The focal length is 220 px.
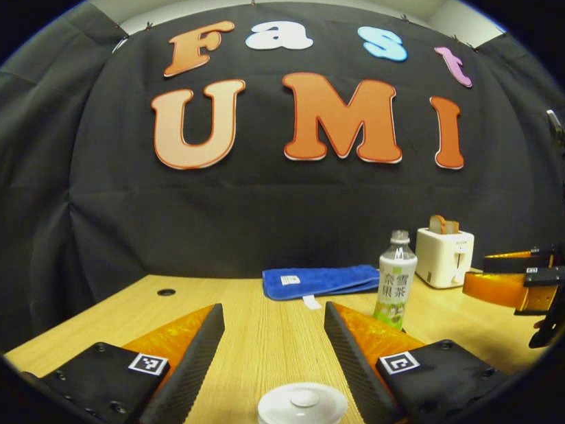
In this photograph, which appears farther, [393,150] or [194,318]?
[393,150]

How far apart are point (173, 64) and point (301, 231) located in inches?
31.65

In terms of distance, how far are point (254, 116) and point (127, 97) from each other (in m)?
0.493

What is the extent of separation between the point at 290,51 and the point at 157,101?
0.486m

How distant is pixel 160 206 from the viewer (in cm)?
61.6

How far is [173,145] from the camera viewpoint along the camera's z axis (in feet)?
1.932

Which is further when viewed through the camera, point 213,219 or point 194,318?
point 213,219

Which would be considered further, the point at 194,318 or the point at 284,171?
the point at 284,171

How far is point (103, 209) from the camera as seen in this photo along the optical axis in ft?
1.812

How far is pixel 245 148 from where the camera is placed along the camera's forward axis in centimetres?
60.3

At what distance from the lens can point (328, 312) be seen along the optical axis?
0.135m

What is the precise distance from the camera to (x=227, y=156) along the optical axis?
23.91 inches

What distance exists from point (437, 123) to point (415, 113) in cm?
9.1

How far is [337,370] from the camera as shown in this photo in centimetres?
24.5

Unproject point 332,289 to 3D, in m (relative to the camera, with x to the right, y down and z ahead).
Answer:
(0.133, 0.232, 0.537)

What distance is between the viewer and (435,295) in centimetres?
42.6

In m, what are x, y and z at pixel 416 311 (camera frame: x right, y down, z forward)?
(0.303, 0.249, 0.376)

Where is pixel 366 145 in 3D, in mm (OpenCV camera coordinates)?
(244, -219, 576)

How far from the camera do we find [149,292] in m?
0.517

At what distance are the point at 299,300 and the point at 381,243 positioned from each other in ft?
1.035

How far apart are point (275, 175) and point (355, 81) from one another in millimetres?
436
